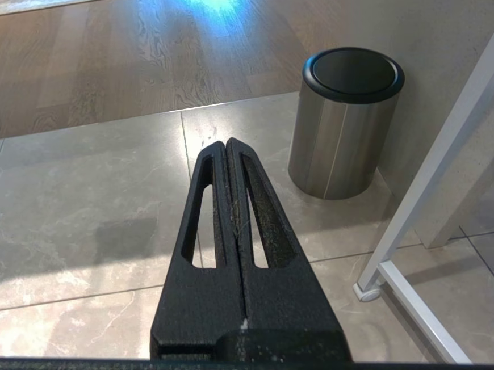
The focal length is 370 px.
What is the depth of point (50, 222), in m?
0.91
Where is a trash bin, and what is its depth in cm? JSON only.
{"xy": [352, 82], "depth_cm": 73.3}
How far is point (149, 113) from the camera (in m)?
1.16
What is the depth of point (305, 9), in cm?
148.8
